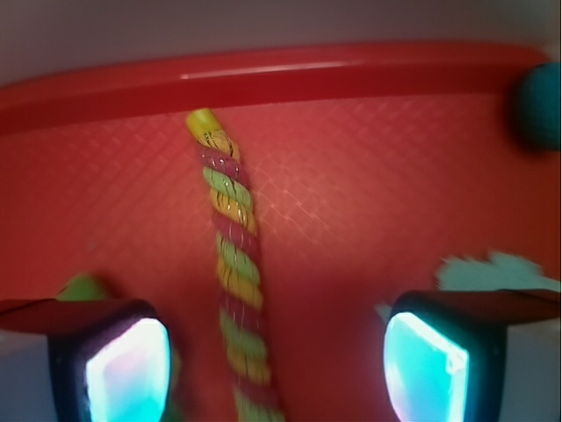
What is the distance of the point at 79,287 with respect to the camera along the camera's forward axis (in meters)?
0.12

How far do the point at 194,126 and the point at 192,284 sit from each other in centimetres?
7.3

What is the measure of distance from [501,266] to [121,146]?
0.19 m

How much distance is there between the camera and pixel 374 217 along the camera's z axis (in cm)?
13.4

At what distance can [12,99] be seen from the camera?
12.7 cm

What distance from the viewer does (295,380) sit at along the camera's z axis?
0.13 meters

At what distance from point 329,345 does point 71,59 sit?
0.17 m

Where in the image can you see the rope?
[234,263]

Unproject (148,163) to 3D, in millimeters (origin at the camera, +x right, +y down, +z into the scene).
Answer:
(-56, -25, 136)

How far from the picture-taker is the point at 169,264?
0.438 ft

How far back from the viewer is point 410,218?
0.13 metres

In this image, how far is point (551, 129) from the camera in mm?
113

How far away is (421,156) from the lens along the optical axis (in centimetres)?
13.6

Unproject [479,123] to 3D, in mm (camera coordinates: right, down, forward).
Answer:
(105, -45, 136)

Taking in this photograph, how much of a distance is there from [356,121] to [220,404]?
14.7 cm
